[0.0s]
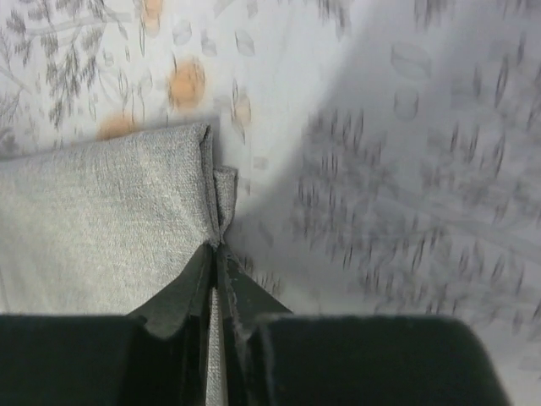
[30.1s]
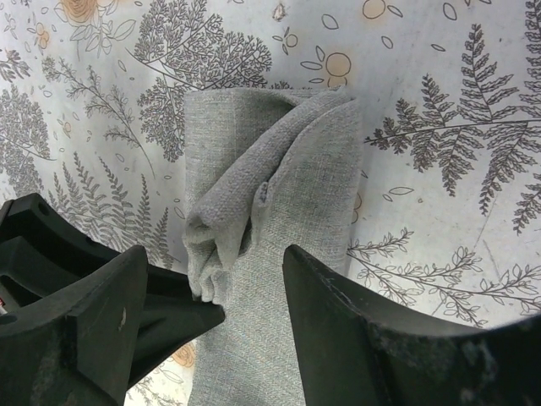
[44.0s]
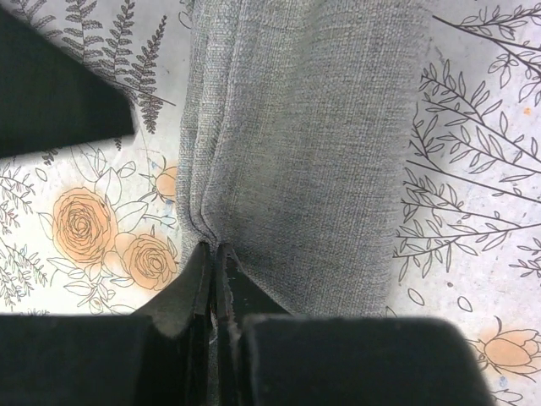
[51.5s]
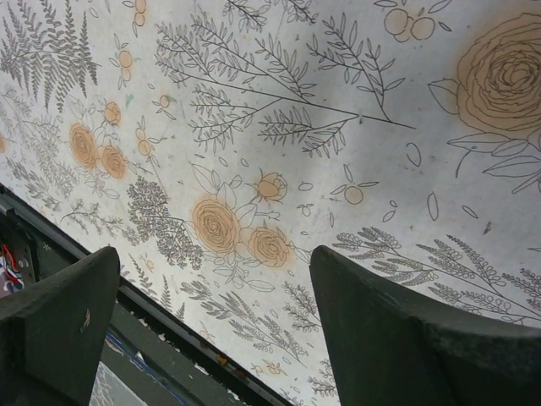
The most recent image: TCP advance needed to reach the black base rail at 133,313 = 6.9 centimetres
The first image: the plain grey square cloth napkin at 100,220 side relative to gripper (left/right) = left
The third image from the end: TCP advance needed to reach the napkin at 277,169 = 2.4 centimetres
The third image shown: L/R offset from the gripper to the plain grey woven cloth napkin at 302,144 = right: 3.1 centimetres
